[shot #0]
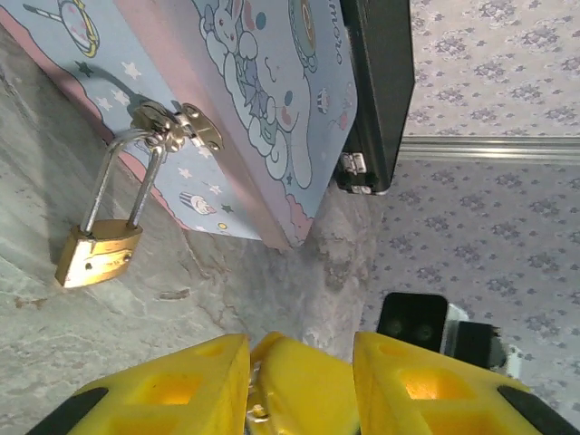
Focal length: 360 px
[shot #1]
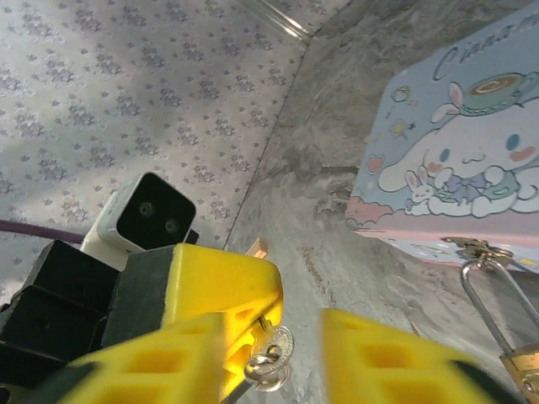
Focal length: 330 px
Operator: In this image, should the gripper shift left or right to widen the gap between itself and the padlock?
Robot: left
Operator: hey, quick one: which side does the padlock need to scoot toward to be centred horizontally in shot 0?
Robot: right
